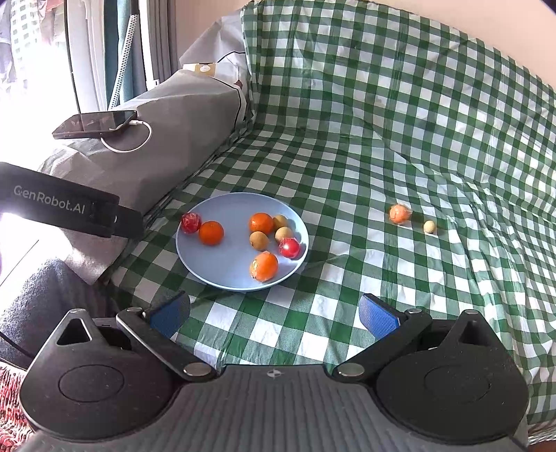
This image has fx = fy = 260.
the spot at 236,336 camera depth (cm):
29.7
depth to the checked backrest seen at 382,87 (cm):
56.7
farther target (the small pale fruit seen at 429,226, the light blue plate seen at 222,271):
small pale fruit
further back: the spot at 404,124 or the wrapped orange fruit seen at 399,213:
spot at 404,124
